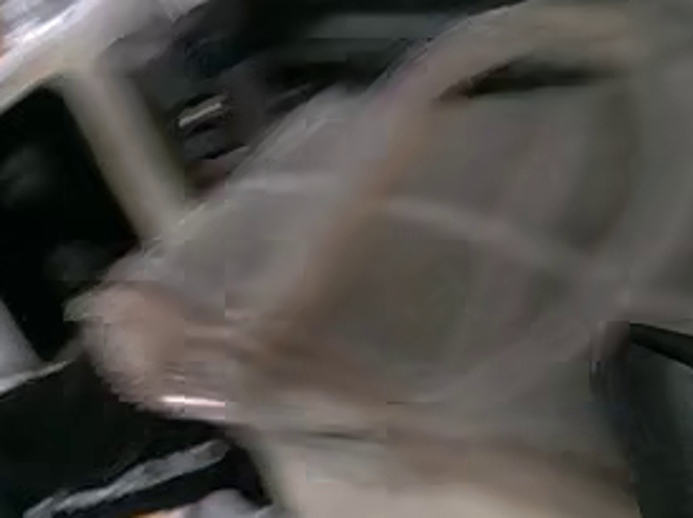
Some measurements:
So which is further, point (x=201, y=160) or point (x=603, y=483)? Point (x=201, y=160)
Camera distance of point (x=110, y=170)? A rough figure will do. 16cm
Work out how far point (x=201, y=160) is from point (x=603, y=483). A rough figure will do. 9cm
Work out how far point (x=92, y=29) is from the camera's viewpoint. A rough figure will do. 16cm
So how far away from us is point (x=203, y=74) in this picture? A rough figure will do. 16cm
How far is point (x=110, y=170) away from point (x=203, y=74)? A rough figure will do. 2cm
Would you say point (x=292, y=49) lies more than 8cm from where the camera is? Yes
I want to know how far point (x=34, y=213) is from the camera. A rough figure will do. 16cm
